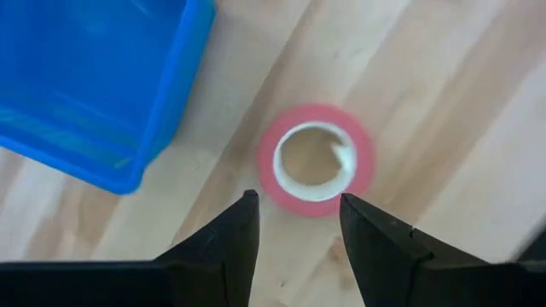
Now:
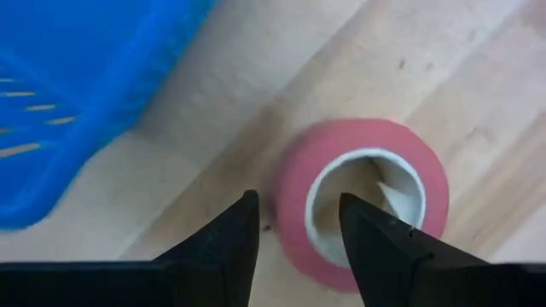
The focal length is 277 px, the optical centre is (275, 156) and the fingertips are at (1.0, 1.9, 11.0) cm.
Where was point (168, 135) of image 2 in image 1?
[193, 140]
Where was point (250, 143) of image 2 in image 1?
[244, 136]
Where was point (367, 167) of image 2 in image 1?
[318, 134]
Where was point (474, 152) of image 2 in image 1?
[409, 107]
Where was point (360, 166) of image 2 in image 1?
[313, 135]
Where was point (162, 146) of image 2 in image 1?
[192, 146]
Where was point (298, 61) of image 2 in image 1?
[263, 72]
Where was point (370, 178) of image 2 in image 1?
[322, 141]
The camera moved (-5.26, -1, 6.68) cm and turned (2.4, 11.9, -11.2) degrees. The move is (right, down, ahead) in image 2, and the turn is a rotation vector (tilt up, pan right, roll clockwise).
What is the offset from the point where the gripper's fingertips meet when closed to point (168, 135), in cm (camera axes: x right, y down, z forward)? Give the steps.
In image 1: (193, 140)
Lens distortion: small
Corrected for the turn = (193, 140) rotated by (-2.4, -11.9, 11.2) degrees = (130, 128)
Parallax in x = 130 − 168 = -38 px
Pixels from centre = 130 − 275 = -145 px
Depth = (focal length × move right − pixels from centre × move ahead) ÷ parallax = (277 × (-5.26) − (-145) × 6.68) ÷ (-38) = (-1457.02 − (-968.6)) ÷ (-38) = -488.42 ÷ (-38) = 12.9 cm
Right of the camera = (x − centre x) × depth ÷ focal length = (168 − 275) × 12.9 ÷ 277 = -5.0 cm
Down from the camera = (y − centre y) × depth ÷ focal length = (135 − 156) × 12.9 ÷ 277 = -1.0 cm
From the fingertips = (right, down, depth) − fingertips = (-5.0, -1.0, 12.9) − (1.0, 1.9, 11.0) = (-6.0, -2.9, 1.9) cm
Would closing now pinch that exact spot? no
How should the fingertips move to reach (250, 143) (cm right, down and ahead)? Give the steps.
In image 1: (244, 136)
Lens distortion: small
Corrected for the turn = (244, 136) rotated by (-2.4, -11.9, 11.2) degrees = (188, 135)
Parallax in x = 188 − 250 = -62 px
Pixels from centre = 188 − 275 = -87 px
Depth = (focal length × move right − pixels from centre × move ahead) ÷ parallax = (277 × (-5.26) − (-87) × 6.68) ÷ (-62) = (-1457.02 − (-581.16)) ÷ (-62) = -875.86 ÷ (-62) = 14.1 cm
Right of the camera = (x − centre x) × depth ÷ focal length = (250 − 275) × 14.1 ÷ 277 = -1.3 cm
Down from the camera = (y − centre y) × depth ÷ focal length = (143 − 156) × 14.1 ÷ 277 = -0.7 cm
From the fingertips = (right, down, depth) − fingertips = (-1.3, -0.7, 14.1) − (1.0, 1.9, 11.0) = (-2.3, -2.6, 3.1) cm
Would closing now pinch that exact spot? no
